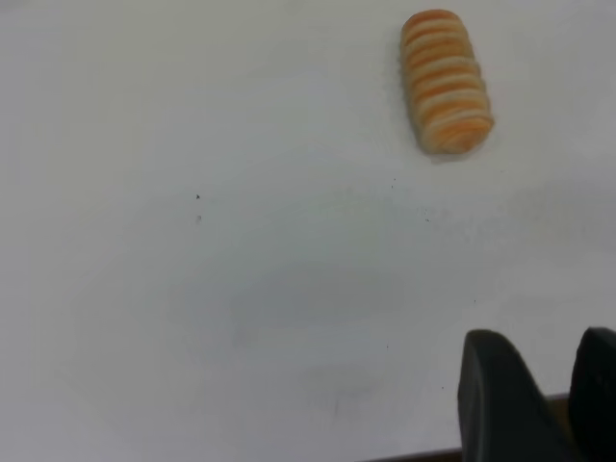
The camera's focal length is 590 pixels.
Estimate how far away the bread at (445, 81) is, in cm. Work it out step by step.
Actual span ≈ 6.2 cm
Edges: (406, 92), (480, 72)
Span in the image = √((480 − 406)² + (92 − 72)²) = 77 px
Depth = focal length × actual span ÷ span in the image = 590 × 6.2 ÷ 77 = 47.5 cm
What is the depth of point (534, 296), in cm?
44.2
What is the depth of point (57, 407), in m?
0.43
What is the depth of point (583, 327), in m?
0.43
